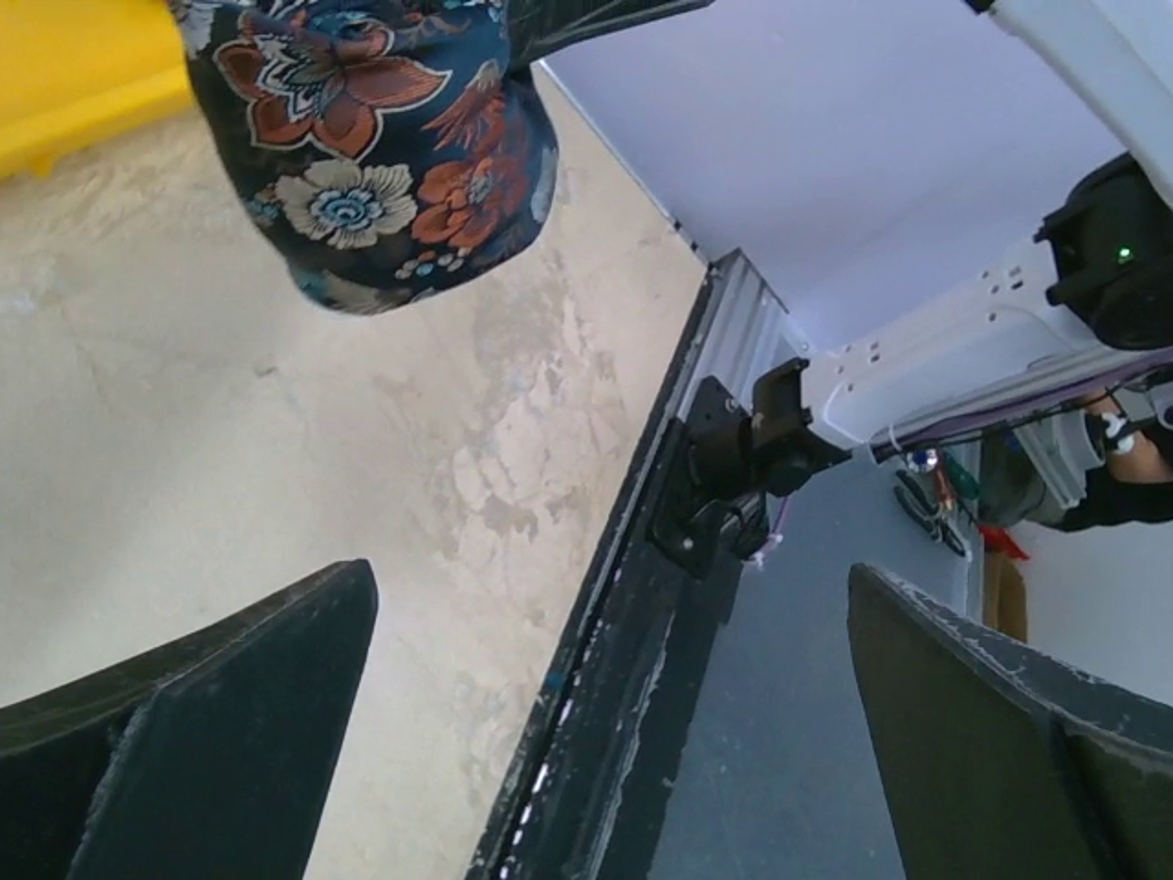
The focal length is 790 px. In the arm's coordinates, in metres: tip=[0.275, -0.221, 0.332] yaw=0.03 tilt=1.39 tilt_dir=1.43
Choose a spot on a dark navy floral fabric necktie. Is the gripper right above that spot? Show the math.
Dark navy floral fabric necktie: at (385, 136)
Spot straight below the gripper: (130, 734)
Error right in the image ≈ -0.058 m (measured parallel to the ground, though from here the point appears right of the landing spot)
Error up in the image ≈ 0.070 m
Image right, in the arm's axes = (cos(yaw), sin(yaw)) = (cos(0.03), sin(0.03)) = (1.000, 0.030)
Image up, in the arm's axes = (-sin(yaw), cos(yaw)) = (-0.030, 1.000)
Move = error right * image right + error up * image up = -0.058 * (1.000, 0.030) + 0.070 * (-0.030, 1.000) = (-0.060, 0.068) m
Target = tip + move = (0.275, -0.221) + (-0.060, 0.068) = (0.215, -0.153) m
Distance to move = sqrt((-0.060)^2 + 0.068^2) = 0.091 m
Lined up (within 0.02 m)? 0.091 >= 0.02, so no
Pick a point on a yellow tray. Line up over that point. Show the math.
Yellow tray: at (2, 81)
Spot straight below the gripper: (130, 734)
Error right in the image ≈ -0.142 m
Error up in the image ≈ 0.292 m
Image right, in the arm's axes = (cos(yaw), sin(yaw)) = (cos(0.03), sin(0.03)) = (1.000, 0.030)
Image up, in the arm's axes = (-sin(yaw), cos(yaw)) = (-0.030, 1.000)
Move = error right * image right + error up * image up = -0.142 * (1.000, 0.030) + 0.292 * (-0.030, 1.000) = (-0.151, 0.288) m
Target = tip + move = (0.275, -0.221) + (-0.151, 0.288) = (0.124, 0.067) m
Distance to move = sqrt((-0.151)^2 + 0.288^2) = 0.325 m
Lined up before moving (within 0.02 m)? 0.325 >= 0.02, so no
